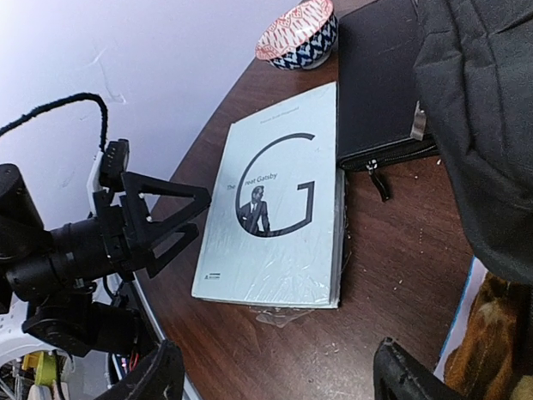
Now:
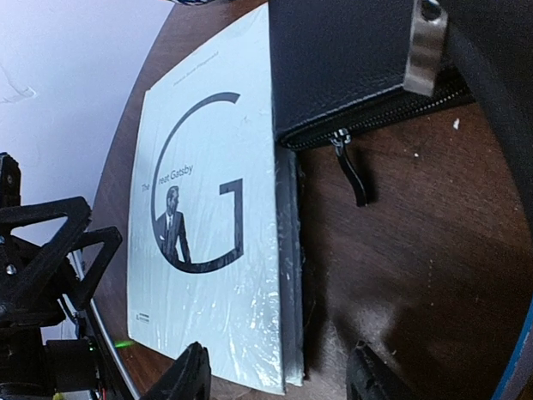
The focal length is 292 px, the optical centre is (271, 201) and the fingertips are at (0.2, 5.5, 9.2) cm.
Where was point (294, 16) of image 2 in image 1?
[353, 95]
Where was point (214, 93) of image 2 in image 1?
[295, 132]
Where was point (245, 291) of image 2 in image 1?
[309, 243]
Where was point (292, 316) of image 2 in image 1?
[337, 258]
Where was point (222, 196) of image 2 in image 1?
[299, 190]
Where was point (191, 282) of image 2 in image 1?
[267, 243]
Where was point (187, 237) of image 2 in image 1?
[268, 215]
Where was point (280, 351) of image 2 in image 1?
[329, 277]
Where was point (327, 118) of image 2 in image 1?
[367, 153]
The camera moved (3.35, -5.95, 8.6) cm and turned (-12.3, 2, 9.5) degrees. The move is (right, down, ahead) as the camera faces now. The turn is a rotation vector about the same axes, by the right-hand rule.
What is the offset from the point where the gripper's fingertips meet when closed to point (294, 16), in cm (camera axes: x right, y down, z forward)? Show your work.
Same point in image 1: (353, 95)
Lens distortion: too large to triangulate
Depth by eye ~ 13.1 cm
Right of the camera ~ 1.2 cm
Down from the camera ~ -9.7 cm
Offset = (right, down, depth) - fingertips = (1.2, -9.7, 13.1) - (0.2, 5.5, 9.2) = (1.0, -15.2, 3.9) cm
Between the fingers? no
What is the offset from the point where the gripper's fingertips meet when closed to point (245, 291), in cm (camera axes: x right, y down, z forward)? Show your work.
Same point in image 1: (309, 243)
Lens distortion: small
With the camera's turn undone = (309, 243) rotated by (12.3, -2, -9.5) degrees = (300, 174)
Parallax in y = 174 - 291 = -117 px
Pixels from centre = 174 - 201 = -27 px
Depth = (focal length * move down - pixels from centre * move ahead) / parallax = (292 * (-5.95) - (-27) * 8.6) / (-117) = (-1737.4 - (-232.2)) / (-117) = -1505.2 / (-117) = 12.9 cm
Right of the camera = (x - centre x) * depth / focal length = (245 - 271) * 12.9 / 292 = -1.1 cm
Down from the camera = (y - centre y) * depth / focal length = (291 - 201) * 12.9 / 292 = 4.0 cm
Offset = (right, down, depth) - fingertips = (-1.1, 4.0, 12.9) - (0.2, 5.5, 9.2) = (-1.3, -1.5, 3.7) cm
Between the fingers? no
